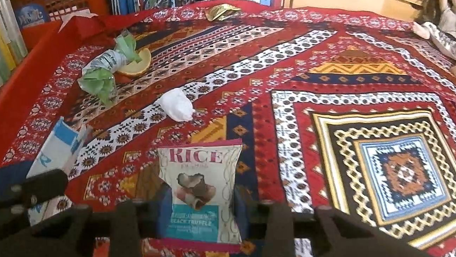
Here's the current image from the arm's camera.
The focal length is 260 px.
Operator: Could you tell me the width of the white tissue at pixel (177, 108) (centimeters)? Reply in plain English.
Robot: To fit around the white tissue at pixel (177, 108), the fingers should spread 3.2 cm.
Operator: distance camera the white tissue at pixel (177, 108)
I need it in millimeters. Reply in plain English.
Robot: The distance between the lens and the white tissue at pixel (177, 108) is 289 mm.
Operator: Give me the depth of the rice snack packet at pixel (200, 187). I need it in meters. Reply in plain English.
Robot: The camera sees the rice snack packet at pixel (200, 187) at a depth of 0.141 m.
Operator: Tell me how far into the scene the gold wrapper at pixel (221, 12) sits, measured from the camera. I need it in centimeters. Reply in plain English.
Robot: In camera coordinates, the gold wrapper at pixel (221, 12) has a depth of 47.4 cm.
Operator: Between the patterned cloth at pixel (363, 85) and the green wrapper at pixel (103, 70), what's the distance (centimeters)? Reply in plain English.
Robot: Going straight from the patterned cloth at pixel (363, 85) to the green wrapper at pixel (103, 70) covers 37.2 cm.
